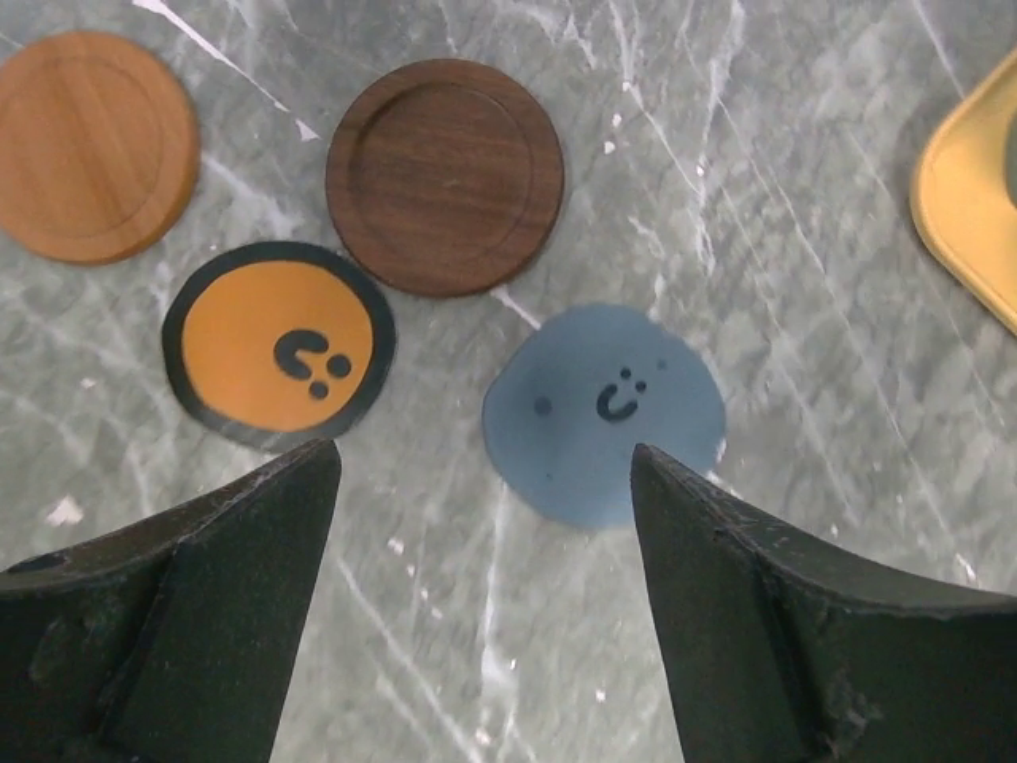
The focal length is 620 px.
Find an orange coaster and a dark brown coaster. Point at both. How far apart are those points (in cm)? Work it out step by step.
Orange coaster: pixel (92, 148), depth ≈ 23.9 cm
Dark brown coaster: pixel (444, 177), depth ≈ 23.3 cm
Offset in the image plane ≈ 13.8 cm
Depth offset = 23.9 − 23.3 = 0.6 cm
Total distance = √(offset in the image plane² + depth offset²) = √(13.8² + 0.6²) = 13.8 cm
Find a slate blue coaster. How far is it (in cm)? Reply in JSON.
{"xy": [603, 415], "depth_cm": 23.7}
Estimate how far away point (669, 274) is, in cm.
23.5
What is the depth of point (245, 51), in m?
0.242
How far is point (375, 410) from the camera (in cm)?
24.2
